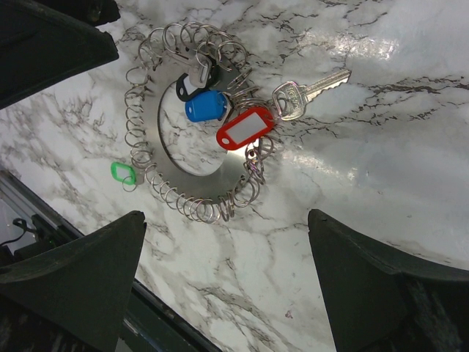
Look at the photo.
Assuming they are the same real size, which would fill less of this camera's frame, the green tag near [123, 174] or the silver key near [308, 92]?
the green tag
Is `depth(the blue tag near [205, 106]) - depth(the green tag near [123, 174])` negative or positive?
negative
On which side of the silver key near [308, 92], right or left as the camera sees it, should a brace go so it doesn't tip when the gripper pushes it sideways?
right
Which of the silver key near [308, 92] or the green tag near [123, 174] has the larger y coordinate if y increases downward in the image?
the green tag
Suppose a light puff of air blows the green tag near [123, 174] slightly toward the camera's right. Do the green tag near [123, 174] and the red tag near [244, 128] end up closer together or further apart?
closer together
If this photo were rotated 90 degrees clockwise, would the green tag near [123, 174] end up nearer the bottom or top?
top
